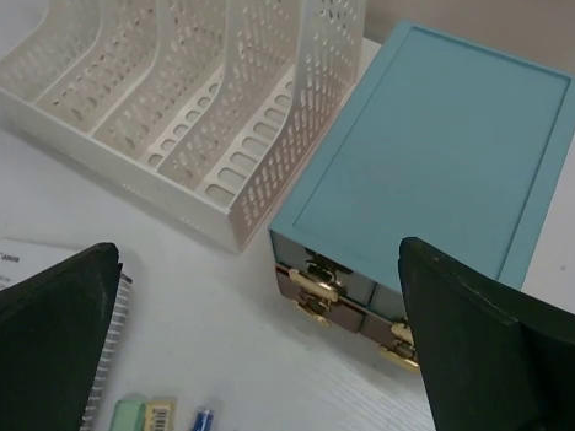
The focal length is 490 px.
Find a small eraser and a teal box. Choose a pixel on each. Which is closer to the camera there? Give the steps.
Small eraser: at (159, 411), depth ≈ 40.4 cm
Teal box: at (442, 152), depth ≈ 35.5 cm
Depths: 35.5 < 40.4
Answer: teal box
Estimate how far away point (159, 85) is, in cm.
53.3
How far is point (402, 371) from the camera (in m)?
0.42
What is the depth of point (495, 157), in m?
0.35
